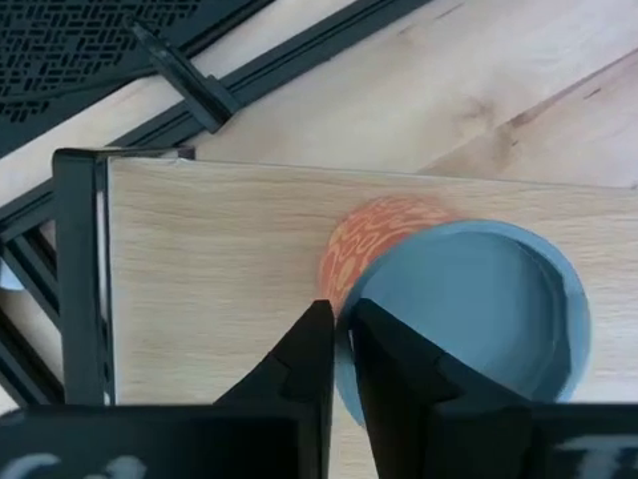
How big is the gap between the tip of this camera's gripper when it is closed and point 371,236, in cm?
2.3

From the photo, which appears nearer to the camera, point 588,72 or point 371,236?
point 371,236

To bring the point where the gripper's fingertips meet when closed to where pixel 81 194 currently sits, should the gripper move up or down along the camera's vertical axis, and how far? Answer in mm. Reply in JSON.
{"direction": "up", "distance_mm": 32}

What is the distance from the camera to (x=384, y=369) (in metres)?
0.08

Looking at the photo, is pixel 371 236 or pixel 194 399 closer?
pixel 371 236

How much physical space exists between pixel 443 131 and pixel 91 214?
0.783 ft

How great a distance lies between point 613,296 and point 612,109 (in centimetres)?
20.8

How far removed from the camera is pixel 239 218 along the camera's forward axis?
155 mm

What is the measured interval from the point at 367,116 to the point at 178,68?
0.12 meters

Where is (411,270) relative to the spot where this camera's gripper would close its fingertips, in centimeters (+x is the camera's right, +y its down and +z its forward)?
(1.9, -1.2, 0.5)

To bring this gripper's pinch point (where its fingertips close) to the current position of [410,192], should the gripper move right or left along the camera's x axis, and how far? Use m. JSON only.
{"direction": "right", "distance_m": 0.026}

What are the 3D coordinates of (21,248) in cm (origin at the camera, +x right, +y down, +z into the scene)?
(-19.0, 0.6, 26.5)

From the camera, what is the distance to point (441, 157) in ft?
0.97

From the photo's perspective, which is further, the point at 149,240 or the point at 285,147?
the point at 285,147

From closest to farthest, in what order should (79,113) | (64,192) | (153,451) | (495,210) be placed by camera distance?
(153,451) → (64,192) → (495,210) → (79,113)

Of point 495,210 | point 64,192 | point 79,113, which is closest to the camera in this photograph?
point 64,192

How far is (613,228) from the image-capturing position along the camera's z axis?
0.516ft

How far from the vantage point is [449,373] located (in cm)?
6.7

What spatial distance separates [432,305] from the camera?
0.12 meters

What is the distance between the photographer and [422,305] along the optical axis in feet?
0.39

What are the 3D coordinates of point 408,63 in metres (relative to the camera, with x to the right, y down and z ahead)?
(0.057, -0.113, 0.280)

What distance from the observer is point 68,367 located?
4.85 inches

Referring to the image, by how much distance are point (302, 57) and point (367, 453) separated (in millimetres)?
212

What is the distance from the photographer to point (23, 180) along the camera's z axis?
0.27 metres

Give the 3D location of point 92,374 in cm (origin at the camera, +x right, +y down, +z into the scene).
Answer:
(-6.8, 4.0, 12.5)

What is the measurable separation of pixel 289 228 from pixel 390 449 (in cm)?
9.2

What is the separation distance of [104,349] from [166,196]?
0.06 m
